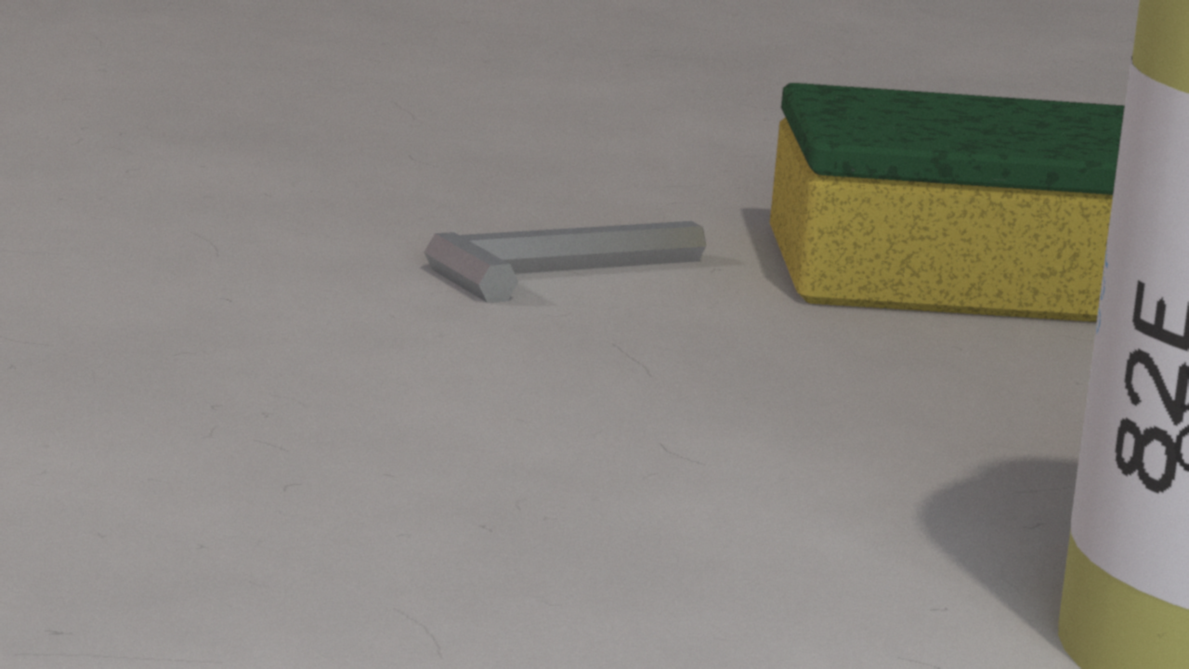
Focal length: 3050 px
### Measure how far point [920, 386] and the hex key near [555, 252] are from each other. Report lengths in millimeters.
85 mm or so.

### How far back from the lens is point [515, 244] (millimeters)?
I'd say 574 mm.

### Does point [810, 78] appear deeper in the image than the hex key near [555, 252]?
Yes

